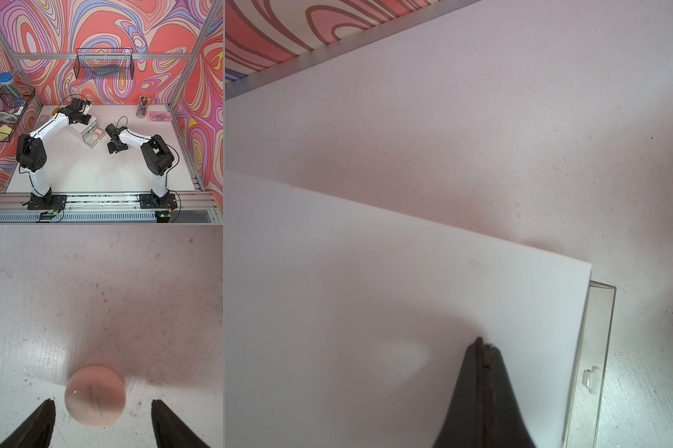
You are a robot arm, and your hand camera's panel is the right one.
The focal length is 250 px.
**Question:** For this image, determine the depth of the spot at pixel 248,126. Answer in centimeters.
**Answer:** 27.5 centimeters.

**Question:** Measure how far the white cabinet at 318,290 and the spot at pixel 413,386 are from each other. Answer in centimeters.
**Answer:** 5.0 centimeters.

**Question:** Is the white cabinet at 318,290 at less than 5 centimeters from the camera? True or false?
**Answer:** False.

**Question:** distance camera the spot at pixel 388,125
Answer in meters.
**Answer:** 0.259 meters.

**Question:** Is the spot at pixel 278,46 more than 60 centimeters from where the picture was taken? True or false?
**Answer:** False.

